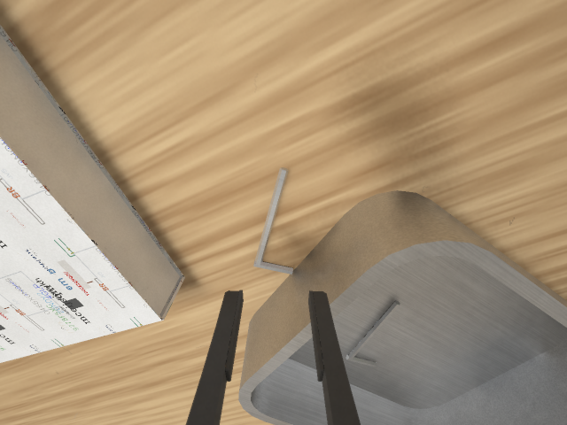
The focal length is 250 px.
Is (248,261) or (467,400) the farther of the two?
(467,400)

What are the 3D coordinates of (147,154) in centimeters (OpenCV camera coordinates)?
(-6.7, -2.9, 12.5)

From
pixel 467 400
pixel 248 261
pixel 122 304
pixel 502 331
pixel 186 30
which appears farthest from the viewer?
pixel 467 400

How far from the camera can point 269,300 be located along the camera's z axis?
0.168 metres

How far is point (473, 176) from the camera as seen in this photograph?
0.129 meters

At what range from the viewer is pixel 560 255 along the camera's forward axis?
15.3cm

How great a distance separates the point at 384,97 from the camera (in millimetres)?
112

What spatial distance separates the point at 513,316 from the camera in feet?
0.572

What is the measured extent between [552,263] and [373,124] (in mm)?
148

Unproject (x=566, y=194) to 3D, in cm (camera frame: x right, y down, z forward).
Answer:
(14.9, -1.0, 13.3)

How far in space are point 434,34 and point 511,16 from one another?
0.029 m

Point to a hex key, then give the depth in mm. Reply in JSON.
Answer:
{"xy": [269, 226], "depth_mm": 140}

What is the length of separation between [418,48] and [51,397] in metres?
0.390

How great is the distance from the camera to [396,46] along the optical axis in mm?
103

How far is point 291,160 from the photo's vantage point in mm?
126

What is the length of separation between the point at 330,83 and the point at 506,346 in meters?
0.230

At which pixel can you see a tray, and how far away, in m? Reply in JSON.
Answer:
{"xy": [428, 342], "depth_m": 0.189}

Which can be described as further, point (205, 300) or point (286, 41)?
point (205, 300)

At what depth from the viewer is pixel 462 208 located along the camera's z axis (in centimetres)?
13.8
